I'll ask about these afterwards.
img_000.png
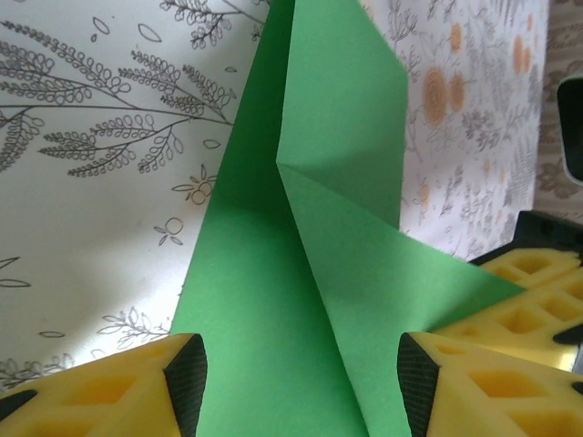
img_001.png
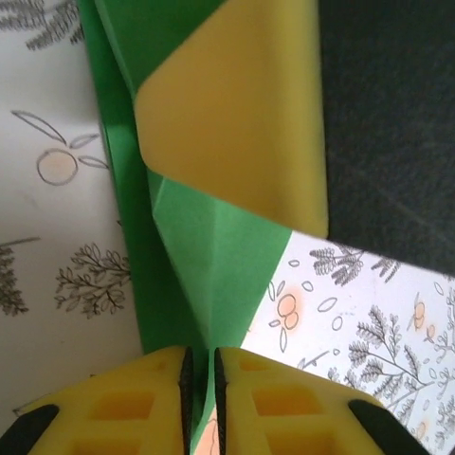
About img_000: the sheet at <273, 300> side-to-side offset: 1.0cm left
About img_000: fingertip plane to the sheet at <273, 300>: 4.2cm
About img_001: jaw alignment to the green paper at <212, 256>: 0.3cm right / 1.9cm up
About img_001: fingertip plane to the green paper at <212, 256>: 2.1cm
